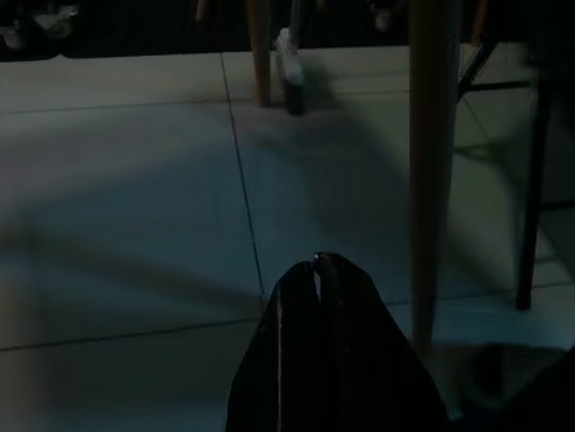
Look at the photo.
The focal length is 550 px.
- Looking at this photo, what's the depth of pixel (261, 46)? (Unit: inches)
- about 41.4 in
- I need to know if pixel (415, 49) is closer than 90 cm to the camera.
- yes
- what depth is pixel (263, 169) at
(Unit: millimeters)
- about 1056 mm
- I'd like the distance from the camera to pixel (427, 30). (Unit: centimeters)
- about 47.5 cm
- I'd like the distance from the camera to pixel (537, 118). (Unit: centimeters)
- about 82.4 cm
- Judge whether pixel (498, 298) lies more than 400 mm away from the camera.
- yes
